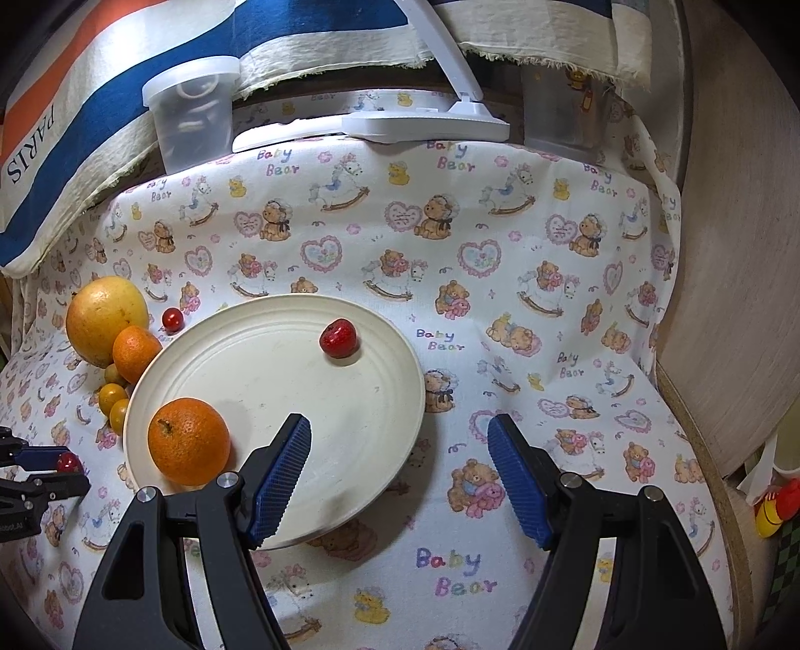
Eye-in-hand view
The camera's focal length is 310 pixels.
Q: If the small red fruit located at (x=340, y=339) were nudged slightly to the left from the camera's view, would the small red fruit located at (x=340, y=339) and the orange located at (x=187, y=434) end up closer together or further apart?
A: closer together
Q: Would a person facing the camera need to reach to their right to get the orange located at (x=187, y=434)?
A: yes
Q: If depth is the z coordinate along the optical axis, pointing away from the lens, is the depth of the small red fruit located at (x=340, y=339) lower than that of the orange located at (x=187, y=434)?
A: no
